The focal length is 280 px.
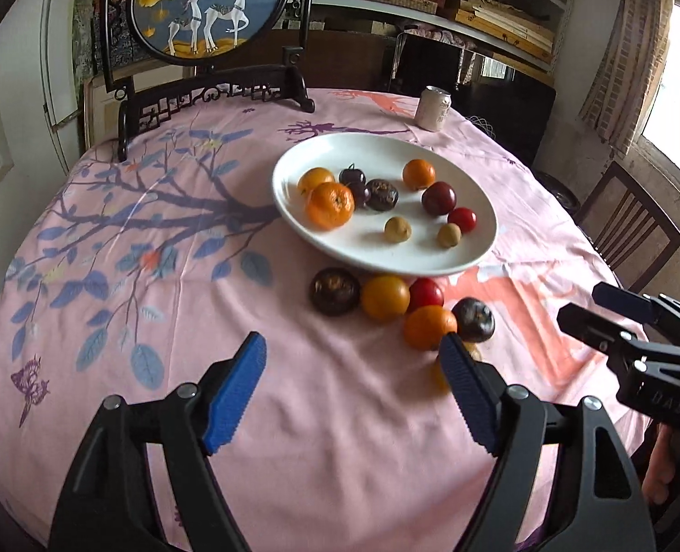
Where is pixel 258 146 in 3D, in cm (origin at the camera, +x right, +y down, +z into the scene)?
(-12.0, -18.6, 36.8)

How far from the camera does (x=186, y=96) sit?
1.289ft

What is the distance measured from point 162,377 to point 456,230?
11.49 inches

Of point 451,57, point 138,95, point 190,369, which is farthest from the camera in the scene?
point 451,57

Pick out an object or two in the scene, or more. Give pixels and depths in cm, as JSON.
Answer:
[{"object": "tablecloth", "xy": [351, 428], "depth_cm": 16.8}]

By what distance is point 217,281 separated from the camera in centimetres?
22.6

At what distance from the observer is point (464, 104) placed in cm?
105.4

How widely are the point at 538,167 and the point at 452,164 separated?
4.775 feet

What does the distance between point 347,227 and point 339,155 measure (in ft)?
0.437

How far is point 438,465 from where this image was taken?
153 millimetres

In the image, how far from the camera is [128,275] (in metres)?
0.215

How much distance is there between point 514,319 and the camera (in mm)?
238

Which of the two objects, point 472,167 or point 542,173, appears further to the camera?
point 542,173

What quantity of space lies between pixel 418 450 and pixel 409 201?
0.870ft

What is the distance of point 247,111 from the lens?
0.470m

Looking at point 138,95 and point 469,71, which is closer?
point 138,95

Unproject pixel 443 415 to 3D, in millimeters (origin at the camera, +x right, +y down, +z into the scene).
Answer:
(74, 102, 178)

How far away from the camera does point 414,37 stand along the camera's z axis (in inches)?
32.51
